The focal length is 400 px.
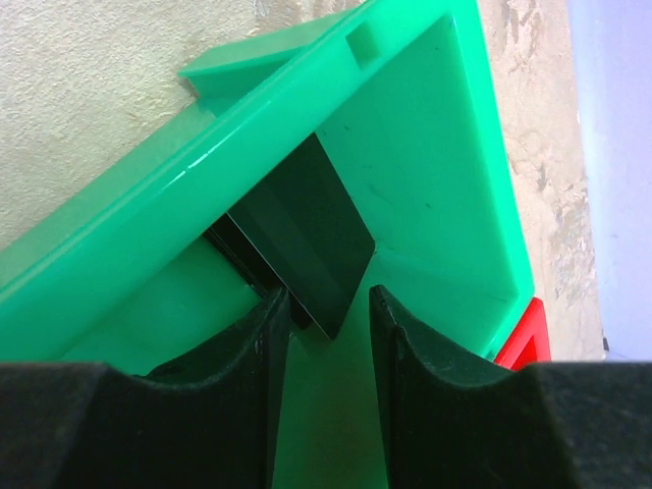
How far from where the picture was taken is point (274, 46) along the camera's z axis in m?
0.089

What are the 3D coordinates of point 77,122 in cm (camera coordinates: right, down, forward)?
(-7.1, -3.6, 11.1)

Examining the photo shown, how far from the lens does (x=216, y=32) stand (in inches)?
5.07

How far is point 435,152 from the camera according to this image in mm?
118

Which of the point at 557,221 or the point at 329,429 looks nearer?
the point at 329,429

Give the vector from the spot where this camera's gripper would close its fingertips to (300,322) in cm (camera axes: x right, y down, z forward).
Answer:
(-1.3, 1.6, 2.8)

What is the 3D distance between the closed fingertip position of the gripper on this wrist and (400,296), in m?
0.036

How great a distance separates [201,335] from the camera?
0.147 metres

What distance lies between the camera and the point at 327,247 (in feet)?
0.558

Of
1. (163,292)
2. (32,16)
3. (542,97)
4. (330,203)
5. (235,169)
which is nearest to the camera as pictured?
(235,169)

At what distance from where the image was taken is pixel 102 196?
10.0 centimetres

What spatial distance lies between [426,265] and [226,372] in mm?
118

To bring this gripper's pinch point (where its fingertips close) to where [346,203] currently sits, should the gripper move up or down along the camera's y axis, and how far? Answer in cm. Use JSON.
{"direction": "up", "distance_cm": 3.6}

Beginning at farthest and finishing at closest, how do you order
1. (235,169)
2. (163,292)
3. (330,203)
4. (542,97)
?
(542,97) → (330,203) → (163,292) → (235,169)

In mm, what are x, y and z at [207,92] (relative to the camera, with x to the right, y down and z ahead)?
(-38, -48, 121)

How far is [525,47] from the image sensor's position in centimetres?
24.9

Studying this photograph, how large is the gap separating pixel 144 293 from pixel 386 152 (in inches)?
3.64

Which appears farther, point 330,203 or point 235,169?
point 330,203

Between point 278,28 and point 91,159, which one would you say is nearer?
point 91,159

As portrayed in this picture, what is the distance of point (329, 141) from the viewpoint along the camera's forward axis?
0.498 feet

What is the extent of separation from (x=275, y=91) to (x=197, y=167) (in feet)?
0.058

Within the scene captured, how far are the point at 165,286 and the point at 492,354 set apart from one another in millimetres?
114

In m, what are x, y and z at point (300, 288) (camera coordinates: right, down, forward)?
(-0.013, 0.016, 0.164)

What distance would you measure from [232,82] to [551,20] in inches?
10.12

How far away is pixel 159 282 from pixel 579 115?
1.143 ft

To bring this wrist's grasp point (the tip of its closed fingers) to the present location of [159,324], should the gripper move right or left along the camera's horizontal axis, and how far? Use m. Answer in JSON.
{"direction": "left", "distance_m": 0.058}

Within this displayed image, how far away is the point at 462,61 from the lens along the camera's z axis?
0.090 m
